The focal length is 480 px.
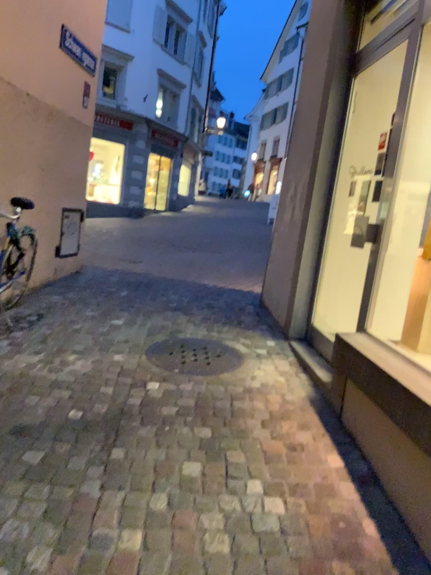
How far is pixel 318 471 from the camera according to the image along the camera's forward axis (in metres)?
2.22

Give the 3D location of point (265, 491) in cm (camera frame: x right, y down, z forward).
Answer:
(21, 89, 204)

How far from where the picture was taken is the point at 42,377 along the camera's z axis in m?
2.90

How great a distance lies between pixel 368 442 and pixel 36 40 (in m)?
3.96

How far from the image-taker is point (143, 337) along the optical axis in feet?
12.4

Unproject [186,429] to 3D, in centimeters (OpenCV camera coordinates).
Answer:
(-15, 77, 251)

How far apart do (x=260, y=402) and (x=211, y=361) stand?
0.65 metres

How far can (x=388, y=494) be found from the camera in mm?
2012

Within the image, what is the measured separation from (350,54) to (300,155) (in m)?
0.87

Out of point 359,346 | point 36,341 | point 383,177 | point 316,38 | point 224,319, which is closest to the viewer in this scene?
point 359,346

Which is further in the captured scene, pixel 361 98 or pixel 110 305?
pixel 110 305

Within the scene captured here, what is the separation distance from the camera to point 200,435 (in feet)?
8.03

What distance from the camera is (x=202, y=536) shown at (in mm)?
1761

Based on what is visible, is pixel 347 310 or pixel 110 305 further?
pixel 110 305

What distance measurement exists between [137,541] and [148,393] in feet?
3.92

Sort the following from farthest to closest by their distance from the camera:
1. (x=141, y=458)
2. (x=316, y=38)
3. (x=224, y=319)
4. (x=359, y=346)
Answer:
(x=224, y=319) → (x=316, y=38) → (x=359, y=346) → (x=141, y=458)

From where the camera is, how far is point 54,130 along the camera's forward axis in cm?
465

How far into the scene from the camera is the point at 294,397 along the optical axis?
2996 mm

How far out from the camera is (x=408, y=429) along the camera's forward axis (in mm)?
1880

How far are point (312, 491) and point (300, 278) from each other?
82.2 inches

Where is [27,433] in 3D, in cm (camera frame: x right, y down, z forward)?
(-90, 73, 230)

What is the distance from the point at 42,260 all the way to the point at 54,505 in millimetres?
3204

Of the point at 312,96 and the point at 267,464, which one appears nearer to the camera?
the point at 267,464
